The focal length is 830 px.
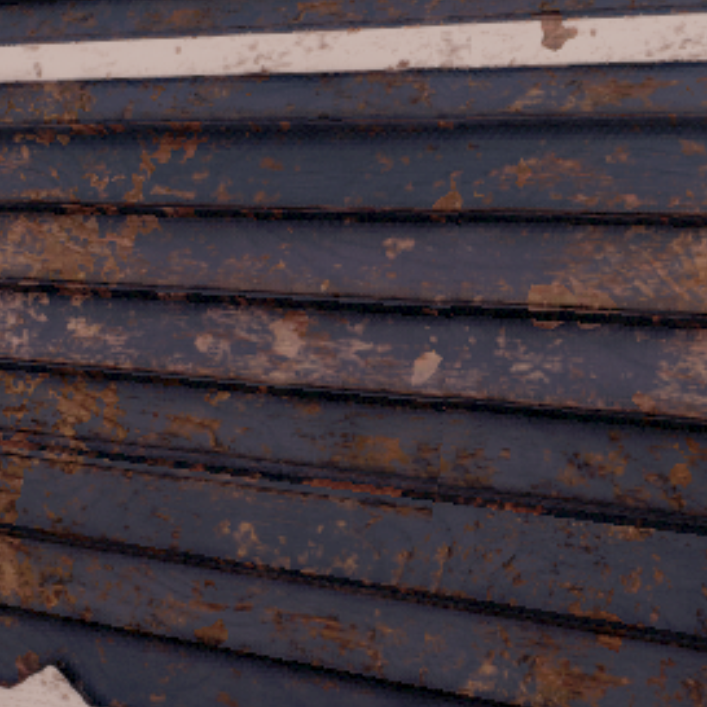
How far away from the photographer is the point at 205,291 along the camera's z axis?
84.8 inches

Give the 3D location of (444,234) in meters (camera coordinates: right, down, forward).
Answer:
(0.21, -0.27, 1.90)

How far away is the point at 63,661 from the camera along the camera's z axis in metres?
2.30

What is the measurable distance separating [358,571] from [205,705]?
0.54 metres

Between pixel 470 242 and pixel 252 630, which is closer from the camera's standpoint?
pixel 470 242

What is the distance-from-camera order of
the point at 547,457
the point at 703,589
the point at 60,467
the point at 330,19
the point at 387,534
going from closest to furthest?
the point at 703,589
the point at 547,457
the point at 387,534
the point at 330,19
the point at 60,467

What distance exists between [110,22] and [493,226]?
1199 millimetres

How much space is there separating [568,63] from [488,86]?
19 centimetres

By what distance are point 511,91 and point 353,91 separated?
390 millimetres

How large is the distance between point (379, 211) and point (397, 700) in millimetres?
1134

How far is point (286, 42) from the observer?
2091 mm

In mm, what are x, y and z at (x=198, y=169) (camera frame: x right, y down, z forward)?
(-374, -459, 2195)

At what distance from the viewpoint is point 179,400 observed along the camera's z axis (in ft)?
7.20

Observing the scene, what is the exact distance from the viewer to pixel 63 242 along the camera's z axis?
2.37m

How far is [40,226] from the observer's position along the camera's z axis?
241 cm

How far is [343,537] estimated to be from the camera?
195cm

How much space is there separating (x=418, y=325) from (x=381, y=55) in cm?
64

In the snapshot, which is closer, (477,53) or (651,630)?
(651,630)

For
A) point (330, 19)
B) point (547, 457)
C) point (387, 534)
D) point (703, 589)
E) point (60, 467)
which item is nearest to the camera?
point (703, 589)

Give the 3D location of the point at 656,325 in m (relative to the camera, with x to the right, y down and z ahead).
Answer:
(0.64, -0.06, 1.68)

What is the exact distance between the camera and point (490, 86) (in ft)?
6.11

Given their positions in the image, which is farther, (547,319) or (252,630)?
(252,630)

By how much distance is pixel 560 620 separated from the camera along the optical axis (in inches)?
68.4
